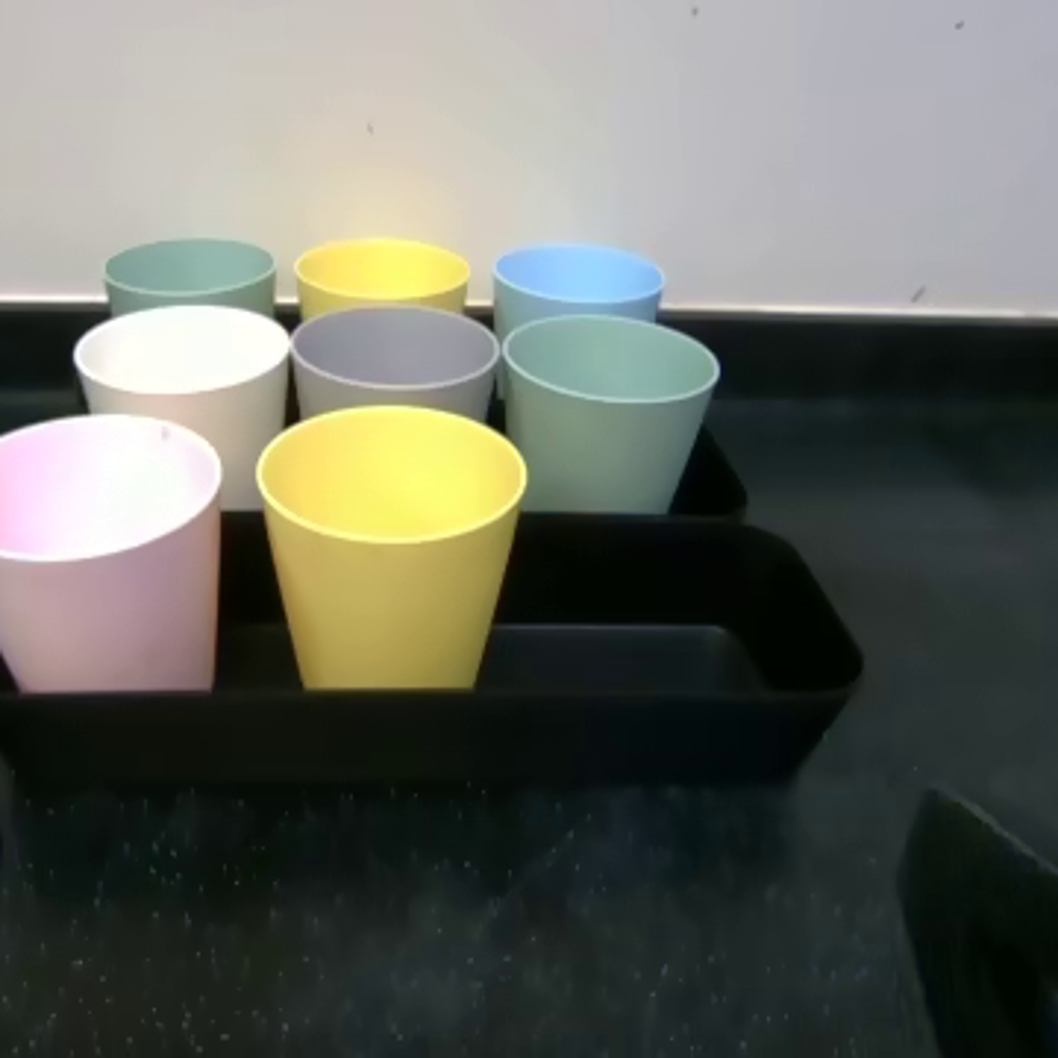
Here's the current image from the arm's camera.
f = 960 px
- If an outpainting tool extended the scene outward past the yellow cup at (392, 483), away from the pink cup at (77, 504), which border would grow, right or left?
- Right
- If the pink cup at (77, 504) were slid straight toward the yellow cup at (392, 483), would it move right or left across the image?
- Right
